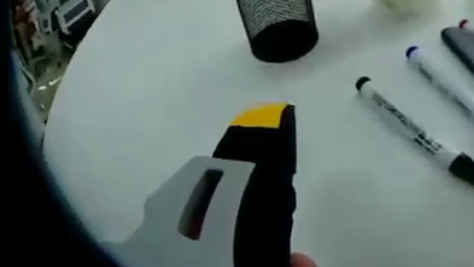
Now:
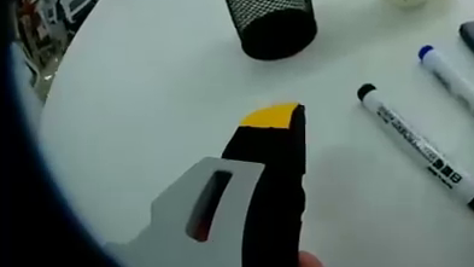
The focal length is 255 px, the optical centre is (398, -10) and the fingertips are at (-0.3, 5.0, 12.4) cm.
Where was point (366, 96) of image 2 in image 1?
[362, 86]
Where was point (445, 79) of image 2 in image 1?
[428, 72]
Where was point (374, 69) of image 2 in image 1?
[368, 66]
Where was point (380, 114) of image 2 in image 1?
[375, 99]
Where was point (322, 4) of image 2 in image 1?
[321, 14]
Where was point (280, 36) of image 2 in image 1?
[285, 43]
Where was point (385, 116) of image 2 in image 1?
[379, 101]
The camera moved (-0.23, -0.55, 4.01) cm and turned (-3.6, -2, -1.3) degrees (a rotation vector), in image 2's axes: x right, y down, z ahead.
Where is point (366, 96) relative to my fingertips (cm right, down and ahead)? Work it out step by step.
Same point in image 1: (362, 86)
Lens distortion: small
With the camera's turn undone = (362, 86) rotated by (3.6, 2, 1.3) degrees = (370, 67)
Disparity in y = 67 − 96 = -29 px
Pixels from centre = 67 − (-10) = 77 px
Depth = (focal length × move down − pixels from centre × move ahead) / disparity = (255 × (-0.55) − 77 × 4.01) / (-29) = (-140.25 − 308.77) / (-29) = -449.02 / (-29) = 15.5 cm
Right of the camera ≈ -2.1 cm
Down from the camera ≈ 6.9 cm
Offset = (right, down, depth) − fingertips = (-2.1, 6.9, 15.5) − (-0.3, 5.0, 12.4) = (-1.8, 1.9, 3.1) cm
Between the fingers? no
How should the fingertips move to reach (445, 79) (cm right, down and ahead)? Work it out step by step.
Same point in image 1: (428, 72)
Lens distortion: small
With the camera's turn undone = (428, 72) rotated by (3.6, 2, 1.3) degrees = (435, 56)
Disparity in y = 56 − 79 = -23 px
Pixels from centre = 56 − (-10) = 66 px
Depth = (focal length × move down − pixels from centre × move ahead) / disparity = (255 × (-0.55) − 66 × 4.01) / (-23) = (-140.25 − 264.66) / (-23) = -404.91 / (-23) = 17.6 cm
Right of the camera ≈ 3.4 cm
Down from the camera ≈ 6.5 cm
Offset = (right, down, depth) − fingertips = (3.4, 6.5, 17.6) − (-0.3, 5.0, 12.4) = (3.7, 1.5, 5.2) cm
Between the fingers? no
